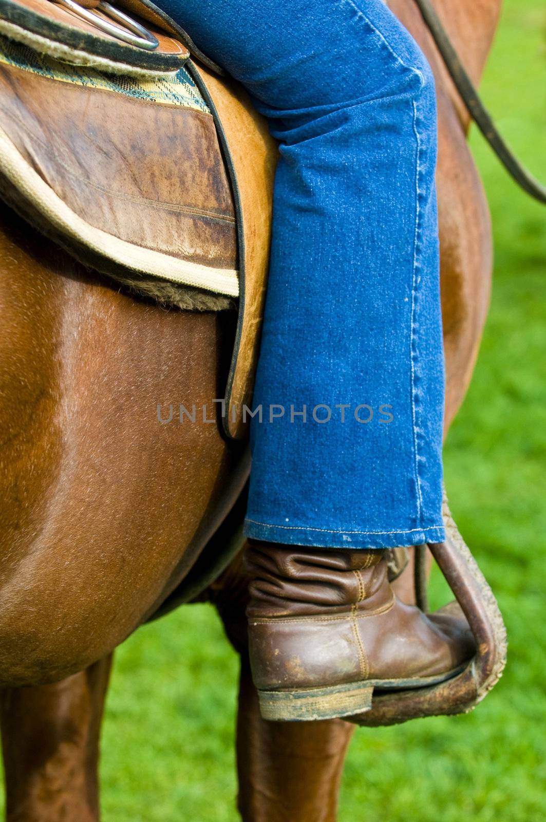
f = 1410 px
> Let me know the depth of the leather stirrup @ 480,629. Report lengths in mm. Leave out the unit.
1245
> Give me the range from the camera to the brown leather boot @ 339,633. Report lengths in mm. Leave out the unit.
1173
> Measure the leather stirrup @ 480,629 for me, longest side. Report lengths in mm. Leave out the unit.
195
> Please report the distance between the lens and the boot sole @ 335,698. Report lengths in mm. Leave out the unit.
1171
